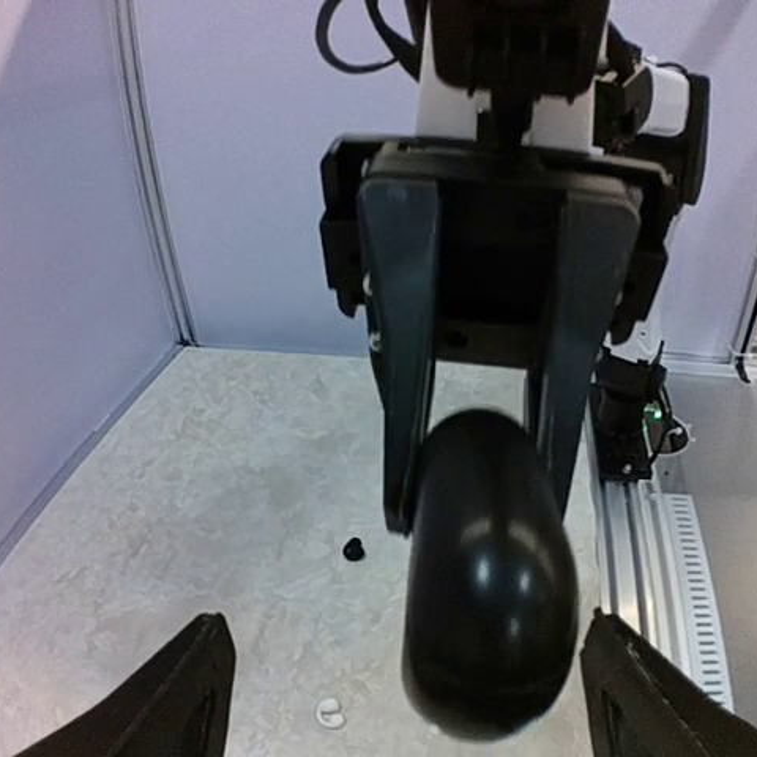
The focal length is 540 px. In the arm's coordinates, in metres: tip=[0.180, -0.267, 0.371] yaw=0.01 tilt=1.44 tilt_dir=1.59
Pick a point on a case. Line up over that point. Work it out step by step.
Case: at (489, 585)
Where the gripper would land: (407, 648)
Gap right in the image ≈ 0.011 m
Gap up in the image ≈ -0.013 m, ignoring height (the point only appears above the landing spot because of the viewpoint)
Image right, in the arm's axes = (cos(yaw), sin(yaw)) = (cos(0.01), sin(0.01)) = (1.000, 0.010)
Image up, in the arm's axes = (-sin(yaw), cos(yaw)) = (-0.010, 1.000)
Move = gap right · image right + gap up · image up = 0.011 · (1.000, 0.010) + (-0.013) · (-0.010, 1.000) = (0.011, -0.013) m
Target = tip + move = (0.180, -0.267) + (0.011, -0.013) = (0.191, -0.280) m
Length of the move = √(0.011² + (-0.013)²) = 0.017 m
Already lined up (within 0.02 m)? 0.017 < 0.02, so yes
